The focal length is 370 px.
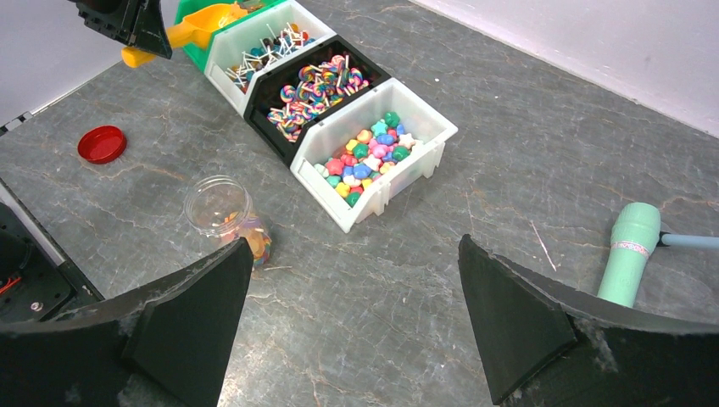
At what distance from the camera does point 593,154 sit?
0.52 m

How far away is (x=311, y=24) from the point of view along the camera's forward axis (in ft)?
1.88

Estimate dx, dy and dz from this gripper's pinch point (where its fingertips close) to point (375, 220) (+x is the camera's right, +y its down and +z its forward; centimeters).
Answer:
(2.4, 0.3, 32.7)

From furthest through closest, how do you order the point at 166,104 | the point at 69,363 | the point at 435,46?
the point at 435,46 > the point at 166,104 > the point at 69,363

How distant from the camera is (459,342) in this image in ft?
1.31

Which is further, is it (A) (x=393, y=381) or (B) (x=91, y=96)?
(B) (x=91, y=96)

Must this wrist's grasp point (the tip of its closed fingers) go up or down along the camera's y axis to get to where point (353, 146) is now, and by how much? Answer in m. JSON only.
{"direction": "up", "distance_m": 0.097}

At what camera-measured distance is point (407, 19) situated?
679 mm

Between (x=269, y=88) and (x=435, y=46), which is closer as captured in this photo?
(x=269, y=88)

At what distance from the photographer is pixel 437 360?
1.285 ft

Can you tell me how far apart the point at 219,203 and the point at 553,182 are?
42.7 cm

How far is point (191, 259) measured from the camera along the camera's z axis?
456 millimetres

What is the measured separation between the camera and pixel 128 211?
492 millimetres

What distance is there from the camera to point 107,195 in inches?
19.91

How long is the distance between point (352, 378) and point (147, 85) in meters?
0.56

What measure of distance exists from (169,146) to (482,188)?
0.46 metres

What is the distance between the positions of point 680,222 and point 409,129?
36.7cm

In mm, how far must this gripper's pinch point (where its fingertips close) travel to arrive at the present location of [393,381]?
290

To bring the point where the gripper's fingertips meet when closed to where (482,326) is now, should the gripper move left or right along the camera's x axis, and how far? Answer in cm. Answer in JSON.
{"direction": "right", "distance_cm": 4.3}

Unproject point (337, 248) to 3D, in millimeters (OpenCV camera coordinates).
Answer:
(-25, 55, 458)

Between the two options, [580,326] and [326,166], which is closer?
[580,326]

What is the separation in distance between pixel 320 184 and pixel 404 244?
0.13 metres

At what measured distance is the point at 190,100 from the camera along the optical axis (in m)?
0.59

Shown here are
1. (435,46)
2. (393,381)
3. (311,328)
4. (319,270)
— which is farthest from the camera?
(435,46)

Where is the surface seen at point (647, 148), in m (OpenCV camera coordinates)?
(0.416, -0.080, 0.522)

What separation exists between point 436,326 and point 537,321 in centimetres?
34.5

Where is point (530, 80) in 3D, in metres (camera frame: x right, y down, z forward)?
(0.281, -0.203, 0.594)
